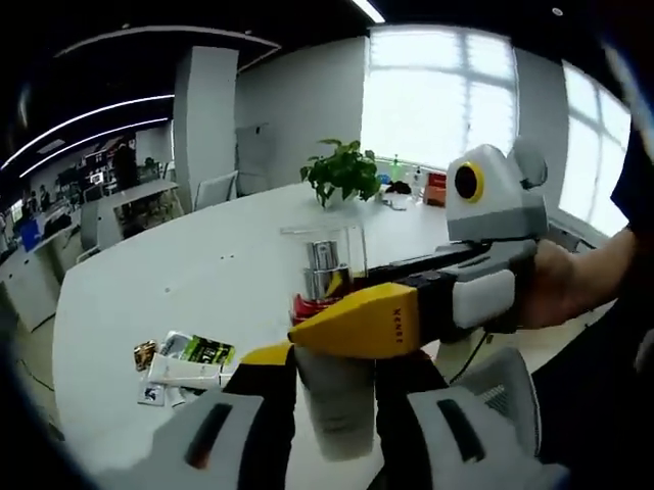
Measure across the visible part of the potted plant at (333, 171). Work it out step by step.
True size ≈ 36.7 cm
Edge pixels: (300, 177), (375, 165)
Apparent size = √((375 - 300)² + (177 - 165)²) = 76 px
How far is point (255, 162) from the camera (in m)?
3.29
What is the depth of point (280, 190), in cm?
138.4
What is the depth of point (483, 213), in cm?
11.2
